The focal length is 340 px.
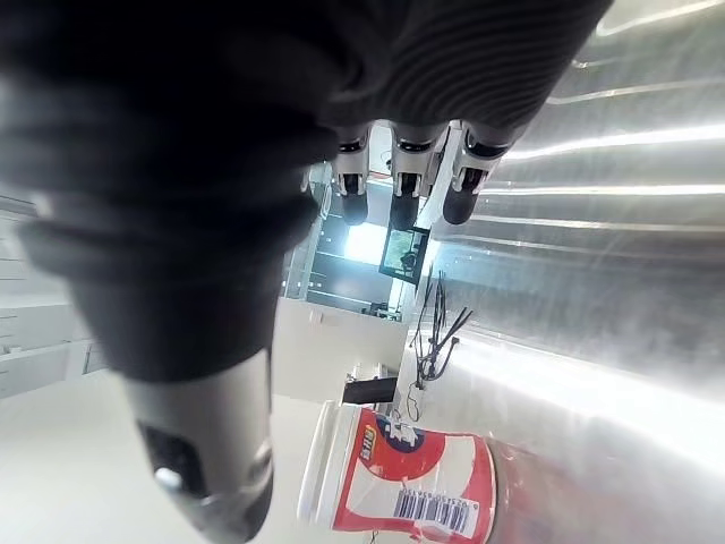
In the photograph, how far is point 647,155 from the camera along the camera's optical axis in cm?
11.9

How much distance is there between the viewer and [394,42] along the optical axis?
5.9 cm

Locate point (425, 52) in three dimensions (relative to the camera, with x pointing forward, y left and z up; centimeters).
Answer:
(6.3, -1.3, 4.3)

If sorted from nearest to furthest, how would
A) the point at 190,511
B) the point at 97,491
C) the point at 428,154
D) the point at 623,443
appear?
1. the point at 190,511
2. the point at 623,443
3. the point at 428,154
4. the point at 97,491

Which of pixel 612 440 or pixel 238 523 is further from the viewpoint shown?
pixel 612 440

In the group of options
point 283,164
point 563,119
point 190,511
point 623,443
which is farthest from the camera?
point 563,119

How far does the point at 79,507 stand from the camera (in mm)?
1173

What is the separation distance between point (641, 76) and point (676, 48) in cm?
1.7

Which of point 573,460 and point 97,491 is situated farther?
point 97,491

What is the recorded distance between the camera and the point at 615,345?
0.119 meters

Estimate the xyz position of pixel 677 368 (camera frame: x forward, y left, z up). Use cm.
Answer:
(9.4, -9.0, -2.3)

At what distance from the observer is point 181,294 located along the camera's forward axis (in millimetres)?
52

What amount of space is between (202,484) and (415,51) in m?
0.092

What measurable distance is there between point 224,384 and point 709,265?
0.124 metres

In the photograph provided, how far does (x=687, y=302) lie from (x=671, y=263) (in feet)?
0.045

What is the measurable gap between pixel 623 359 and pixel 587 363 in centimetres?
1.8

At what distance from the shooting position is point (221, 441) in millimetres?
65

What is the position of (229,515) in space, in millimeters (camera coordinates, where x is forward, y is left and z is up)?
(73, 27, -49)

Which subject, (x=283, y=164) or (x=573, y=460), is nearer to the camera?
(x=283, y=164)

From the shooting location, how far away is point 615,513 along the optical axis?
0.104 meters

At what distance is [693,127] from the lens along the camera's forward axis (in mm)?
101

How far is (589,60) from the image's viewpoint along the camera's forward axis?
0.541 feet
